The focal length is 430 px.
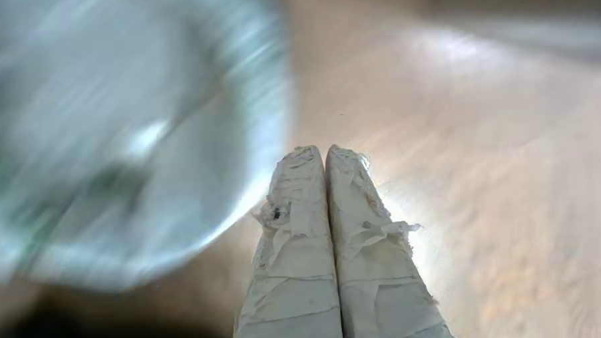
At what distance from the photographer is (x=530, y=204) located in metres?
0.61

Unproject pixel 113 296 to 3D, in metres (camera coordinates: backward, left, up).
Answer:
(-0.625, 0.279, -0.190)

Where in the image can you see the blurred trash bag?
(58, 125)

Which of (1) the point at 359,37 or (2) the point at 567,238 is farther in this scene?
(2) the point at 567,238

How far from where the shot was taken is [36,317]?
0.62 metres

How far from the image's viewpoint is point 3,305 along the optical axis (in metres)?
0.61

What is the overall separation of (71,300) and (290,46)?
0.48m

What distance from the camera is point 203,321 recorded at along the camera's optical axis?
2.132 feet

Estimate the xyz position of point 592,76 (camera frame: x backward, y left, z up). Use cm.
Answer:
(-54.9, -36.3, 11.4)

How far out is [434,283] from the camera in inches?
25.34

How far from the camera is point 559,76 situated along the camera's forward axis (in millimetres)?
548

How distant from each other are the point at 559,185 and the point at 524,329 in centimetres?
24.9

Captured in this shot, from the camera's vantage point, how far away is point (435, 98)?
21.77 inches

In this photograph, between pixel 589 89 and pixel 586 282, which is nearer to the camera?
pixel 589 89

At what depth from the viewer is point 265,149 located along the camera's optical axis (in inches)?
22.10

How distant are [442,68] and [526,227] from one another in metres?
0.27

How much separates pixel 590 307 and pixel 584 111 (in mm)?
330
